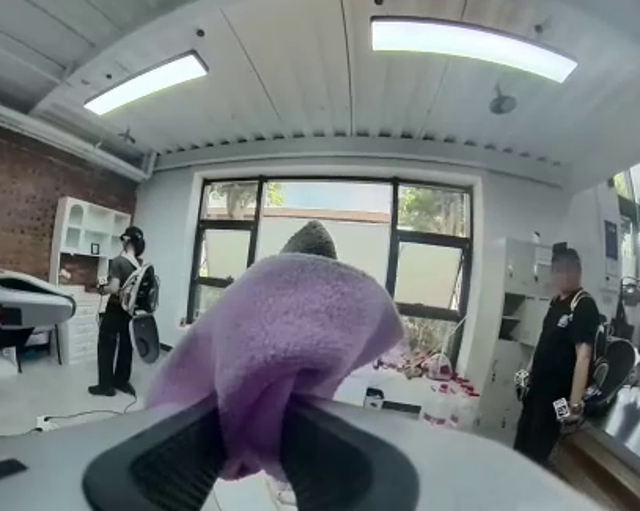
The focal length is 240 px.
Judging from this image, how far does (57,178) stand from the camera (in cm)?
173.2

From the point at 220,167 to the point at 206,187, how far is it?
0.540 meters

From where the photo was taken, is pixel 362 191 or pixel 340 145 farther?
pixel 362 191

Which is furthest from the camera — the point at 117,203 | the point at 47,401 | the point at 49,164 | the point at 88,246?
the point at 117,203

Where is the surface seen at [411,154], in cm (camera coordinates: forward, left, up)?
(259.4, -103.5, 109.9)

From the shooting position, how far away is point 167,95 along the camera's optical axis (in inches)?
71.08

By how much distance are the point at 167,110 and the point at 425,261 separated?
11.195ft

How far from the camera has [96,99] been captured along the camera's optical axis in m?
1.206

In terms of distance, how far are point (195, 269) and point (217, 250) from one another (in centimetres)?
45.7

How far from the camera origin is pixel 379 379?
2.413m

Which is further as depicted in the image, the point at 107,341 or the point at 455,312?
the point at 455,312

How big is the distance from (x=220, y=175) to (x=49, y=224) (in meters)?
2.445

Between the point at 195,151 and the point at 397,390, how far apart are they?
396.0 cm

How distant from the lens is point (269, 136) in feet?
9.020

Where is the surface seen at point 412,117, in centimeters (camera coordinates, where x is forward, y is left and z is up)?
(225.0, -97.2, 135.9)

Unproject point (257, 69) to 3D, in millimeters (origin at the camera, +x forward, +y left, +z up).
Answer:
(1682, 428, 1567)

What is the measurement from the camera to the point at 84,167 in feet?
6.896

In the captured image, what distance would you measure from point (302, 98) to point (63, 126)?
2.989 metres

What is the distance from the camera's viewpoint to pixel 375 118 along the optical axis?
235.2 centimetres

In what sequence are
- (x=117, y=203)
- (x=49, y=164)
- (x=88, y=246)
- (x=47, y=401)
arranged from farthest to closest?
(x=117, y=203), (x=88, y=246), (x=49, y=164), (x=47, y=401)

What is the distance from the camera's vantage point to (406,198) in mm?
2982

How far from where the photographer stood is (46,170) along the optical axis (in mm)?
1564

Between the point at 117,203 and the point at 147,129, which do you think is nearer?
the point at 147,129
